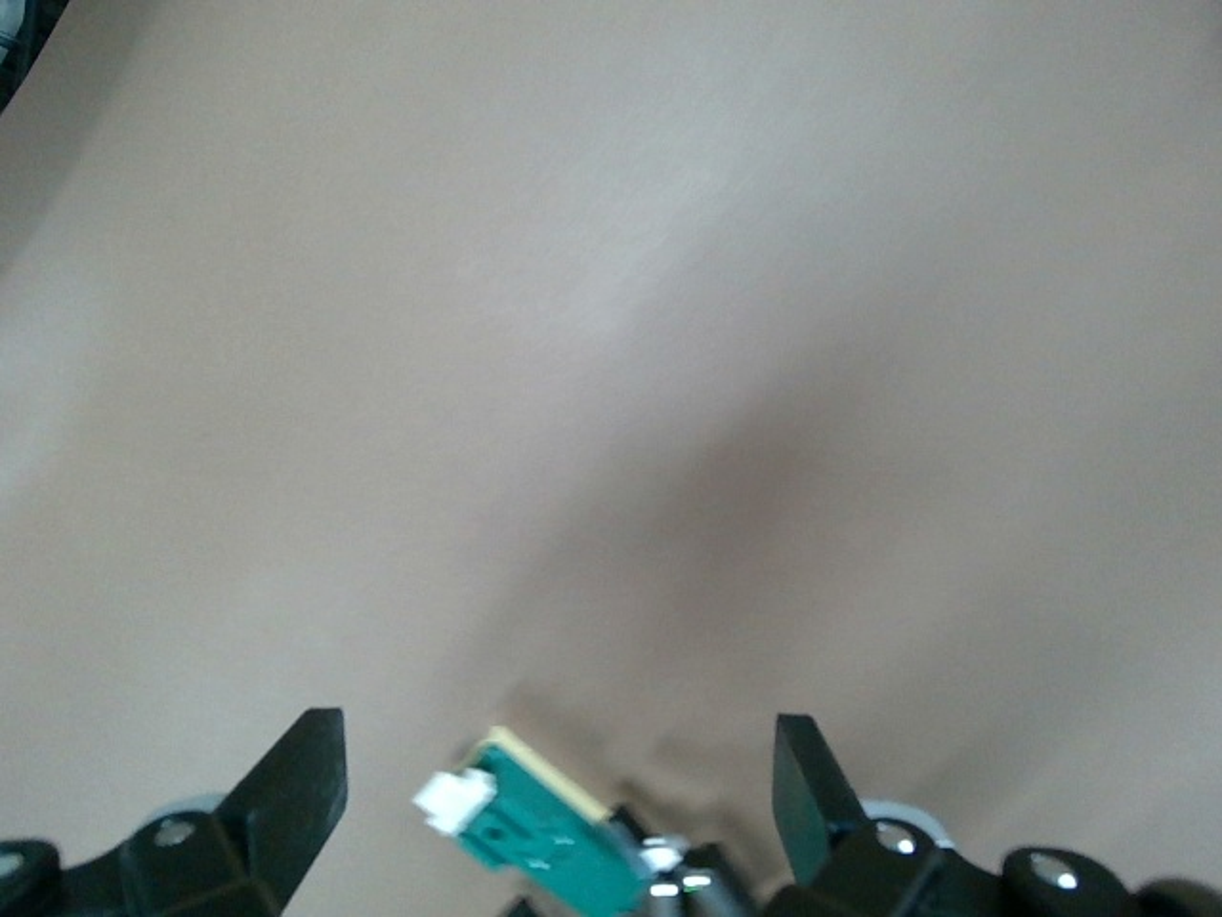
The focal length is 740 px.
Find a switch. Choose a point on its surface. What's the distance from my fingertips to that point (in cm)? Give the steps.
Where the fingertips would meet: at (567, 730), depth ~ 16.4 cm
Switch: at (545, 831), depth ~ 39.2 cm
Ahead = object depth - fingertip depth = 39.2 - 16.4 = 22.8 cm
Right of the fingertips ~ -2.7 cm
Down from the fingertips ~ 13.8 cm
Distance = sqrt(ahead**2 + right**2 + down**2) = sqrt(22.8**2 + (-2.7)**2 + 13.8**2) = 26.8 cm
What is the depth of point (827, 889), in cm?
9.3
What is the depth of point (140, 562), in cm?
42.2
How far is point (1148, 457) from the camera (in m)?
0.362
